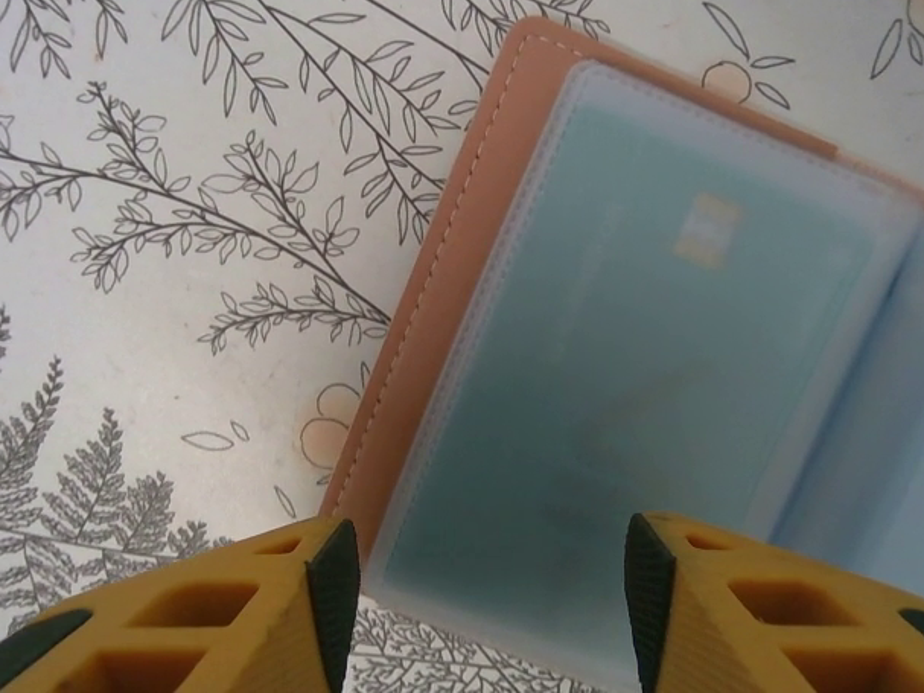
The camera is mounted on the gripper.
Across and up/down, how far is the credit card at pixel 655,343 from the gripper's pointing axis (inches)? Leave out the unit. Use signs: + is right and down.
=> 1.1, -1.0
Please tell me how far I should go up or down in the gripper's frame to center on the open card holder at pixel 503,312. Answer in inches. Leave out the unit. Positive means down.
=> -1.2
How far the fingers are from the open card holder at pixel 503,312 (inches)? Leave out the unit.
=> 1.5
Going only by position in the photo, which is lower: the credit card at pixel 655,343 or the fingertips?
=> the fingertips
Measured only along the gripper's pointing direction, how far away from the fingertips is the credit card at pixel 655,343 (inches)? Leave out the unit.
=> 0.7
